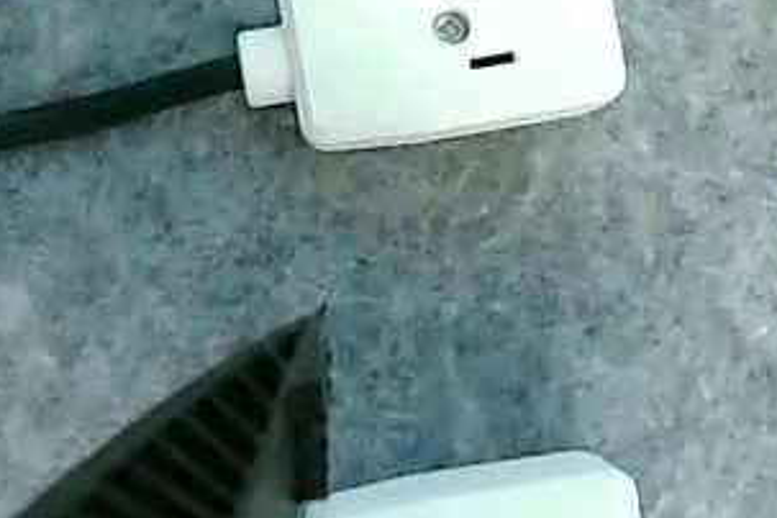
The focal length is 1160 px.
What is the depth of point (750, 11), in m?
0.213
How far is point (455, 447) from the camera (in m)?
0.200
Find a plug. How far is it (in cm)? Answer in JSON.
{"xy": [462, 32], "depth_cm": 18.7}
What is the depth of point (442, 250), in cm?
20.6
